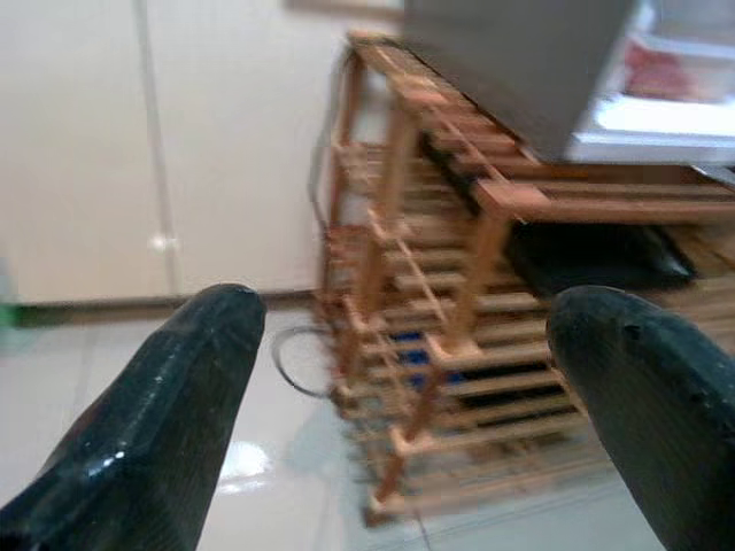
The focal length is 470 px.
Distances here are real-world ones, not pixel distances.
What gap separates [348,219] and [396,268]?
0.31 metres

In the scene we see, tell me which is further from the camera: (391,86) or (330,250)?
(330,250)

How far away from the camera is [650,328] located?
7.3 cm

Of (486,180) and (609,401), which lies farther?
(486,180)

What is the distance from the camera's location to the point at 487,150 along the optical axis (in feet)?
1.58

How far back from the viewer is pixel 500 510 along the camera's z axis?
35.12 inches

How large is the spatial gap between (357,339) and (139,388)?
0.78 meters

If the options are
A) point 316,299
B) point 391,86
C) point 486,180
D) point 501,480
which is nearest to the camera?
point 486,180

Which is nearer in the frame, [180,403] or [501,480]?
[180,403]

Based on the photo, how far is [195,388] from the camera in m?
0.07

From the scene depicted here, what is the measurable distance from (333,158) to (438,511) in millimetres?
691

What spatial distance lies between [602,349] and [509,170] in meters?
0.41

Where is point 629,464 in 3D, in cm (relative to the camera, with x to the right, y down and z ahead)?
(4.6, 3.4, 8.0)

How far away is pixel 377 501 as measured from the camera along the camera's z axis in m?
0.79

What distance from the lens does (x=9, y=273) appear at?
84.6 cm

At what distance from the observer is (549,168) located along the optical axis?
1.522 feet

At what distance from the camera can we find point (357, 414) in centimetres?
94.4

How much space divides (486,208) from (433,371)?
220 mm

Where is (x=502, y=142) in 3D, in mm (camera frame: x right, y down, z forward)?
(146, -137, 499)

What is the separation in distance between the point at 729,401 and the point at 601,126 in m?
0.43

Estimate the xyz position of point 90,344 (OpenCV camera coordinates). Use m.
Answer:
(-0.565, 0.153, 0.937)

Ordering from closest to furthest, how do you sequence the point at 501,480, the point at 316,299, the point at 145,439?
the point at 145,439
the point at 501,480
the point at 316,299

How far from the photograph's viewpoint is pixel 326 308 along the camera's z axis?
3.570 feet
